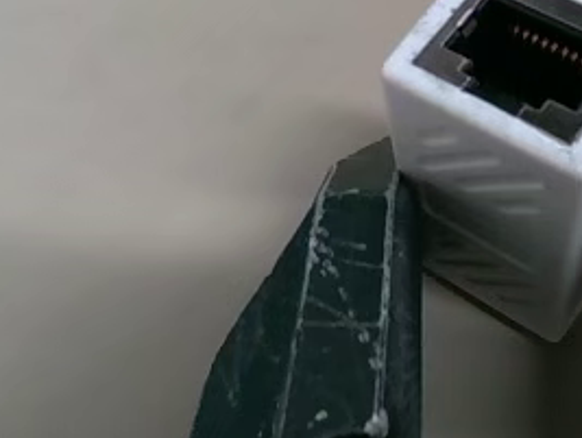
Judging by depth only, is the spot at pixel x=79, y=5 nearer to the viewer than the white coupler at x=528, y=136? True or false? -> false
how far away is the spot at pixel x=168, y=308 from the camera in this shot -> Along the camera's viewing axis, the spot at pixel x=168, y=308 is 95 millimeters out.
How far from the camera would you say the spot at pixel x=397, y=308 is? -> From the viewpoint of this photo, the spot at pixel x=397, y=308 is 69 millimeters away.
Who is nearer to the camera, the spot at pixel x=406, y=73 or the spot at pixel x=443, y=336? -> Of the spot at pixel x=406, y=73 and the spot at pixel x=443, y=336, the lower depth value goes to the spot at pixel x=406, y=73.
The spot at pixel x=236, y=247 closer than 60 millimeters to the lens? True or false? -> false
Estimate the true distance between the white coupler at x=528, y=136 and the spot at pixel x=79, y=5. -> The direct distance between the white coupler at x=528, y=136 and the spot at pixel x=79, y=5 works out to 75 millimeters.
